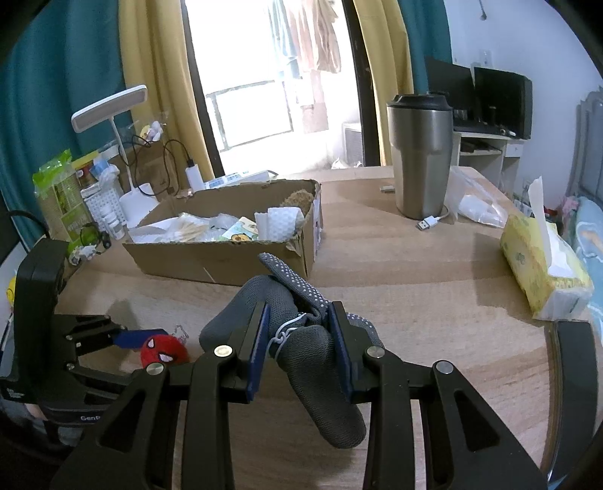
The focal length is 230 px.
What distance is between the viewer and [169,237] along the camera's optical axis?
0.282 metres

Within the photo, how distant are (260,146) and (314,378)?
249.2cm

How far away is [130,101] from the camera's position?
278mm

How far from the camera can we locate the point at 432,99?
7.59 inches

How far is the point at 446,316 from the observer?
0.559 feet

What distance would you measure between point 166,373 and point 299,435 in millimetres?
112

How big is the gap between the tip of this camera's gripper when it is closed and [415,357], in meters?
0.106

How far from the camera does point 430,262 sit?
0.227m

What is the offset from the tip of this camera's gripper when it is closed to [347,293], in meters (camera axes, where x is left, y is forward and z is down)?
(-0.047, 0.090, 0.009)

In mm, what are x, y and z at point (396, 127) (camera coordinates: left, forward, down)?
(-121, 239, -145)

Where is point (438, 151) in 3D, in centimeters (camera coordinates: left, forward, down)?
(-16.8, 22.4, -11.3)

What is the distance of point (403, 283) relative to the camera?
8.39 inches

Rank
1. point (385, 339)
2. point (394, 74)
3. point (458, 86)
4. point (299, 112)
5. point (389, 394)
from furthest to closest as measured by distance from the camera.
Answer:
point (299, 112)
point (458, 86)
point (394, 74)
point (385, 339)
point (389, 394)

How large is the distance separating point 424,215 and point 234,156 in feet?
7.638

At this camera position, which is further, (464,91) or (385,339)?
(464,91)

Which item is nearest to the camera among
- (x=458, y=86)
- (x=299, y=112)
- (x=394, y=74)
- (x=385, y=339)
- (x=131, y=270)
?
(x=385, y=339)

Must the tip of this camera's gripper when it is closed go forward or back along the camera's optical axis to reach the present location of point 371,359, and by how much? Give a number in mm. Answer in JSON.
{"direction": "back", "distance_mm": 56}

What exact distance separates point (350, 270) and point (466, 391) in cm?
19.5

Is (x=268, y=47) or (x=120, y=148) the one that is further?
(x=268, y=47)

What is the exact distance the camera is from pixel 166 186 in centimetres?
54.9

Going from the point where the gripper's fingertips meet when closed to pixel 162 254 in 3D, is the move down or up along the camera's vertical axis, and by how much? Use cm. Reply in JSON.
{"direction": "up", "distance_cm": 2.7}

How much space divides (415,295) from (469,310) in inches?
2.29

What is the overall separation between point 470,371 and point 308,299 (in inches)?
5.73

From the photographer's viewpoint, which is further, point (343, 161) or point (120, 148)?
point (343, 161)

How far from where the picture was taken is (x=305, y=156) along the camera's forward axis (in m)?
2.482

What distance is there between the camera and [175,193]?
1.863 feet

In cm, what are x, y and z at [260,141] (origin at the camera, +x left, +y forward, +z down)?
(39.3, 225.9, -110.8)
